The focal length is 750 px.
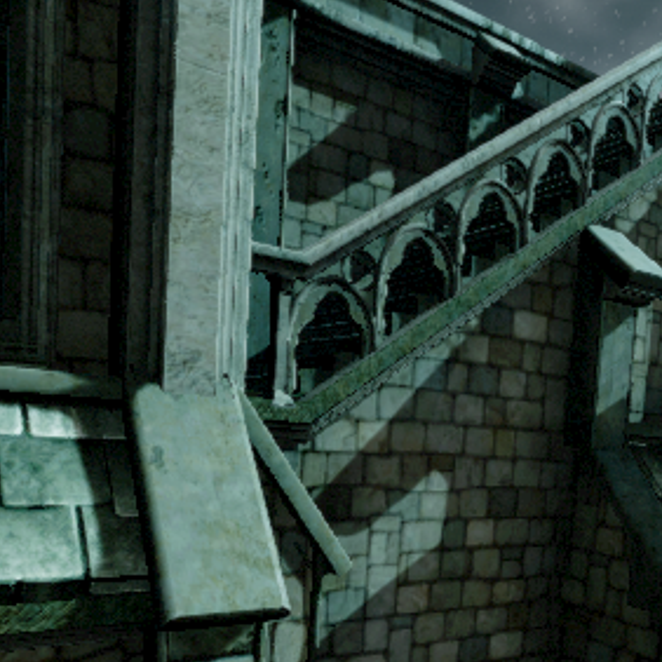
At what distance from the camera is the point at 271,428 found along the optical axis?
6738mm

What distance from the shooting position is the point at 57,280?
17.5ft

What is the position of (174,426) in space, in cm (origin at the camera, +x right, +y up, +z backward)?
(-102, -67, -521)

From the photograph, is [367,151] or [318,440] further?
[367,151]

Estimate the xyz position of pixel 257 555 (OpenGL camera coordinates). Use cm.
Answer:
(-47, -145, -475)

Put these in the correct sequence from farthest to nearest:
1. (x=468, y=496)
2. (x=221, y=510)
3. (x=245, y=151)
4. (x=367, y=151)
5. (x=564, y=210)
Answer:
(x=367, y=151)
(x=564, y=210)
(x=468, y=496)
(x=245, y=151)
(x=221, y=510)

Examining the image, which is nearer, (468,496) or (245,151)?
(245,151)

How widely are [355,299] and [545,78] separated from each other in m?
6.48

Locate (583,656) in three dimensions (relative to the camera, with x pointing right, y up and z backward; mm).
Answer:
(2888, -3709, -7801)

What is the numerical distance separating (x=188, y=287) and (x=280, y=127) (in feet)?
15.3

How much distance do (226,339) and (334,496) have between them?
2.09 metres

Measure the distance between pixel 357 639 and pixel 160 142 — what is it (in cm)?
467

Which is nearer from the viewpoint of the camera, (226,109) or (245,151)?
(226,109)

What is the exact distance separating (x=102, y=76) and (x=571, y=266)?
5.30 metres

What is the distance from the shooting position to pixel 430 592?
7.50m

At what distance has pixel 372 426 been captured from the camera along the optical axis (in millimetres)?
7323

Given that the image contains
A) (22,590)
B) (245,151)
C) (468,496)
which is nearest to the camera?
(22,590)

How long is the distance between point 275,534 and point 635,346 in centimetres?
501

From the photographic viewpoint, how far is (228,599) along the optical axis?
175 inches

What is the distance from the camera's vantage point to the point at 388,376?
740 cm

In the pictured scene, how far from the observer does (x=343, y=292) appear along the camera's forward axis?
23.6 ft

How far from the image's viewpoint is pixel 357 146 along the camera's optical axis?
34.4 ft

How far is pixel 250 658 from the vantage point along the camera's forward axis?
4.73 meters
